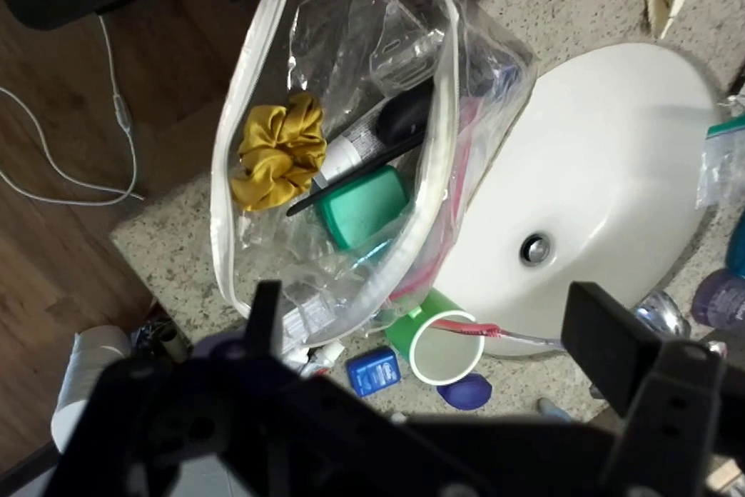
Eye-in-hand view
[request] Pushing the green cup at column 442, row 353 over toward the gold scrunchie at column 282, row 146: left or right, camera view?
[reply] left
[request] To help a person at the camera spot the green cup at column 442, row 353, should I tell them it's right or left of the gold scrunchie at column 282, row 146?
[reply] right
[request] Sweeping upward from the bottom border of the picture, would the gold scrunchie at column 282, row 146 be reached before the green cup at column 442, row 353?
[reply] no
